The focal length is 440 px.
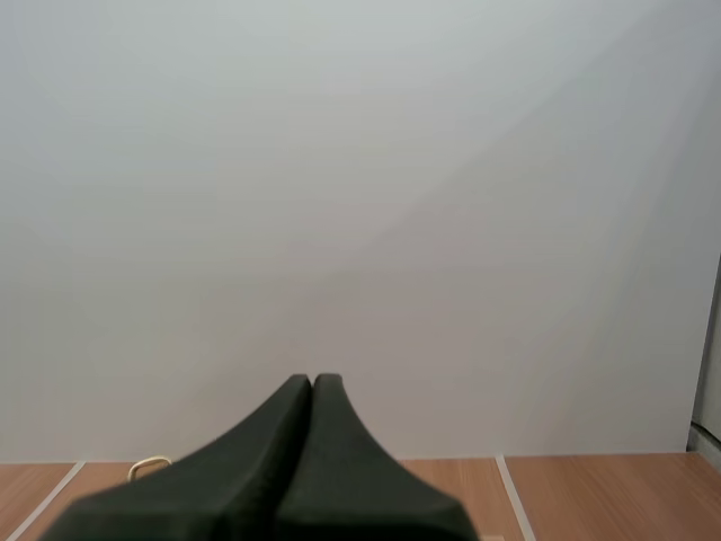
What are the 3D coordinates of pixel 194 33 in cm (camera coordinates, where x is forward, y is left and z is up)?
(47.1, 18.4, 26.3)

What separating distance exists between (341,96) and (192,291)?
0.30 meters

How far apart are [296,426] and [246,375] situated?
1.744 feet

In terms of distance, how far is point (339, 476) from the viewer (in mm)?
63

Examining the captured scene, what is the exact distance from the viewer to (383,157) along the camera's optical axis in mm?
501

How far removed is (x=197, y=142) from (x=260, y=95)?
0.09 m

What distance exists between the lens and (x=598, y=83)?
0.47m

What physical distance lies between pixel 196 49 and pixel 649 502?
74.4 centimetres

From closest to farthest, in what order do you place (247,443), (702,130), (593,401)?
1. (247,443)
2. (702,130)
3. (593,401)

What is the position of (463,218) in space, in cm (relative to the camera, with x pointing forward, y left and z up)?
(51.8, -11.9, 6.7)

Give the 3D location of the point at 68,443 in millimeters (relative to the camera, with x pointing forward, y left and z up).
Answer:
(636, 435, -248)

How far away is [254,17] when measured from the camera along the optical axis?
465 mm

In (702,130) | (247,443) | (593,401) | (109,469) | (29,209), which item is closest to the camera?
(247,443)

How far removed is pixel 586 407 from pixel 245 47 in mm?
617

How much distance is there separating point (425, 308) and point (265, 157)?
26.6 centimetres

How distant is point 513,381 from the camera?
0.58 metres

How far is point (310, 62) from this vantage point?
476 millimetres

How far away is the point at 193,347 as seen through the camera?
0.58 meters

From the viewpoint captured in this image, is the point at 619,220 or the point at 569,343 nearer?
the point at 619,220

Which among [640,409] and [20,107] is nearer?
[20,107]

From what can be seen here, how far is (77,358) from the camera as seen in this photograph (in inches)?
23.35

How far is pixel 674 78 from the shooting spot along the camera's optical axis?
469 mm
